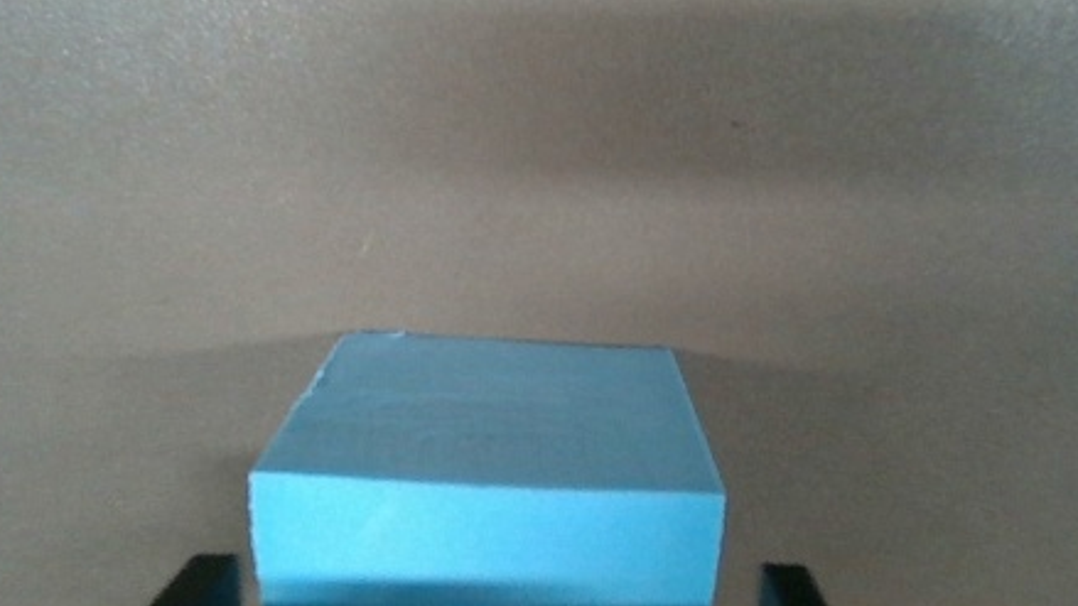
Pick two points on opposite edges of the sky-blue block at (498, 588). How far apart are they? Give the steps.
Physical size ≈ 5.5 cm
Edge pixels: (261, 588), (710, 588)
Apparent size = 710 − 261 = 449 px
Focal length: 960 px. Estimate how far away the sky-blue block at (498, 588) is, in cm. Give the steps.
Distance = focal length × physical size / apparent size = 960 × 5.5 / 449 = 11.8 cm
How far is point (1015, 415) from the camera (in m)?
0.17
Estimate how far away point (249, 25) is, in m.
0.16
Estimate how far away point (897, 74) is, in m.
0.16
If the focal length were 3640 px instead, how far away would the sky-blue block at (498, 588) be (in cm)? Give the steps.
Distance = focal length × physical size / apparent size = 3640 × 5.5 / 449 = 44.6 cm
